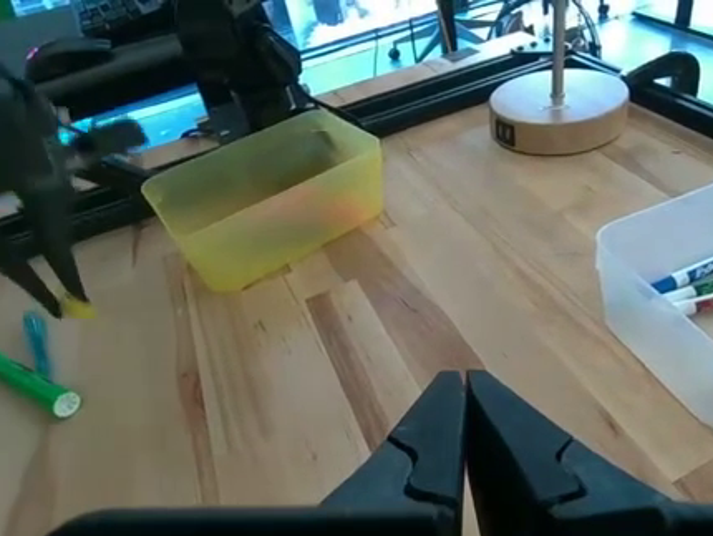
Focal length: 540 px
Question: How wide must the gripper open to fit around the yellow bin?
Answer: That'd be about 0.183 meters.

Question: Say how far the yellow bin near (237, 183) is from the blue marker near (680, 279).
Answer: About 0.399 meters apart.

Question: So which is further, the blue marker near (680, 279) or the yellow bin?
Answer: The yellow bin is deeper.

